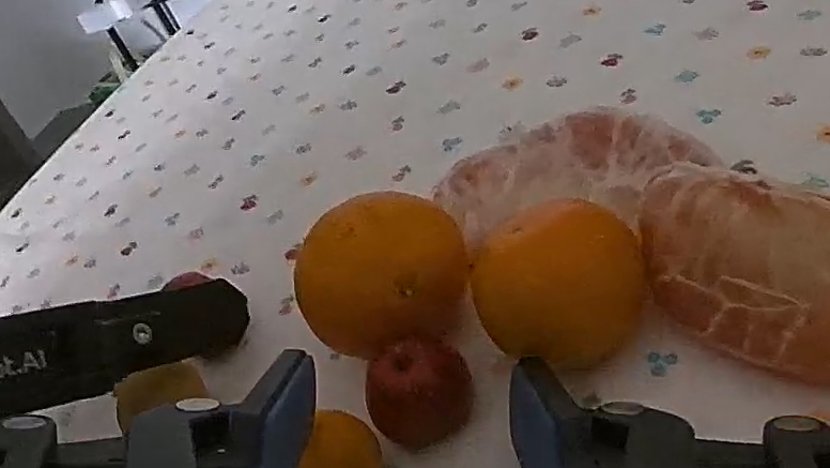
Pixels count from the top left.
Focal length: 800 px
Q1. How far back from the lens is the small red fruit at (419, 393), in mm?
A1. Roughly 168 millimetres.

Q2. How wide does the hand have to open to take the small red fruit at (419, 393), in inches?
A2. Roughly 0.9 inches.

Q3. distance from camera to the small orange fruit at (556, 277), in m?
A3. Roughly 0.162 metres.

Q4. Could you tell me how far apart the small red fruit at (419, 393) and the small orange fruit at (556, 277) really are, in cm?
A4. Roughly 3.8 centimetres.

